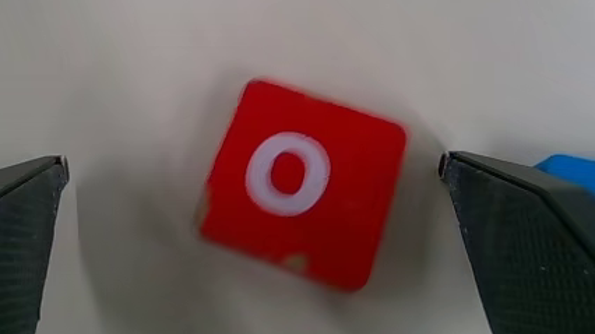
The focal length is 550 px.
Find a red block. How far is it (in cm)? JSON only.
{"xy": [300, 183], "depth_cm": 9.7}
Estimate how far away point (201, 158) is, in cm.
10.7
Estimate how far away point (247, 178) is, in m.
0.10
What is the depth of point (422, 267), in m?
0.10
